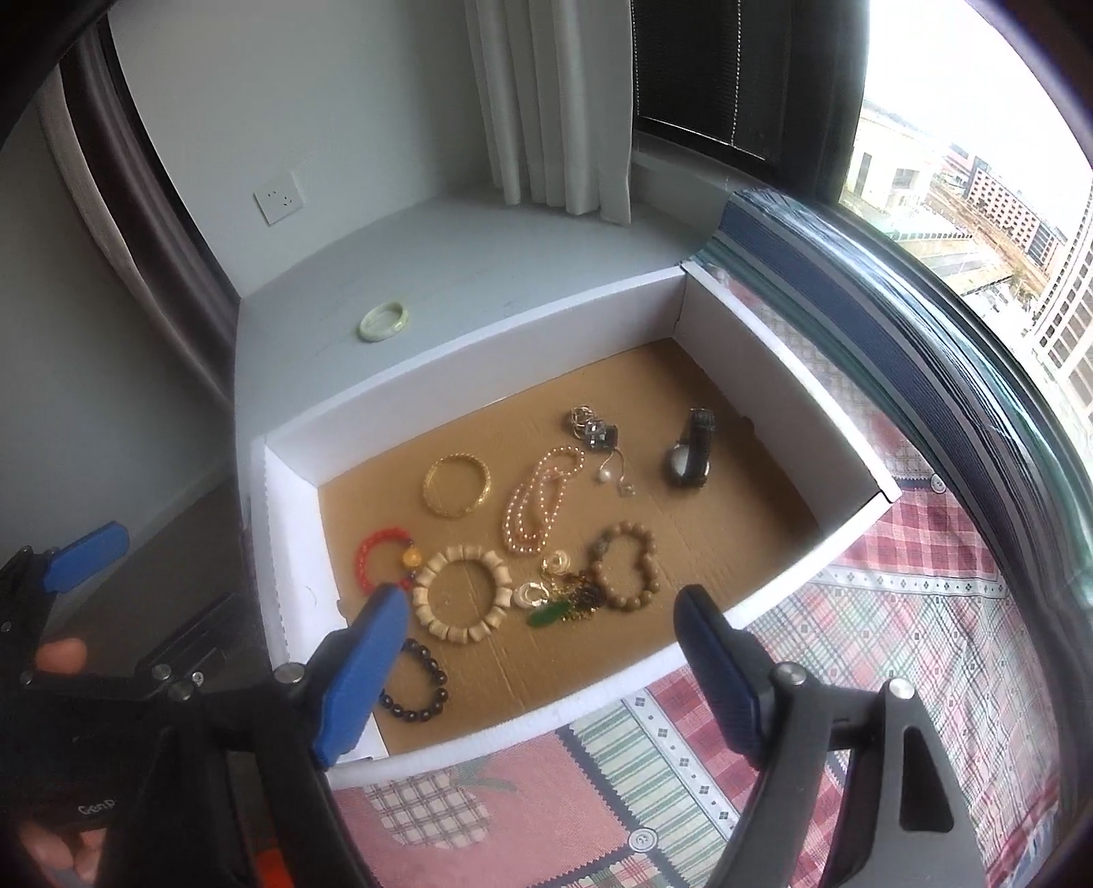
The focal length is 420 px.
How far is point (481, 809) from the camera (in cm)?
25.1
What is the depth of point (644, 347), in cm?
45.0
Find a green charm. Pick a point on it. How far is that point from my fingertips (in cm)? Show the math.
Where the fingertips would meet: pixel (542, 588), depth: about 12.9 cm
Green charm: pixel (552, 612), depth: about 32.3 cm
Forward = object depth - fingertip depth = 32.3 - 12.9 = 19.4 cm
Right of the fingertips: about 0.9 cm
Down from the fingertips: about 7.5 cm
Distance = sqrt(forward^2 + right^2 + down^2) = sqrt(19.4^2 + 0.9^2 + 7.5^2) = 20.8 cm
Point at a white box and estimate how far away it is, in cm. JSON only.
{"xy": [848, 488], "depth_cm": 28.0}
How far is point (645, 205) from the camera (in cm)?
63.3
